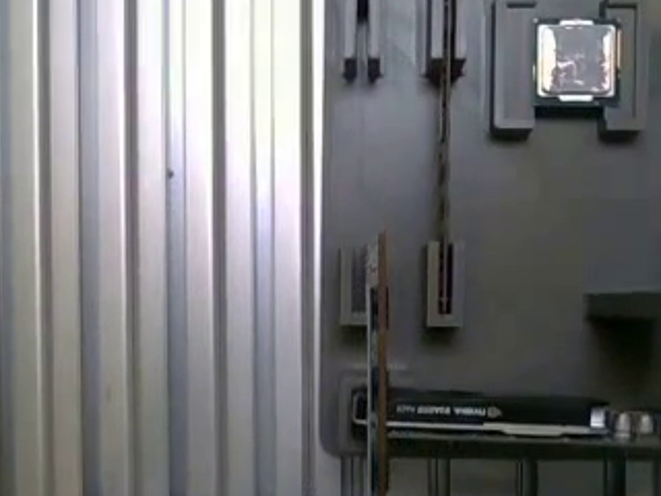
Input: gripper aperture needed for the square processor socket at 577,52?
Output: 0.033 m
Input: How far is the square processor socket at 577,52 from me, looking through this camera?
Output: 0.338 m
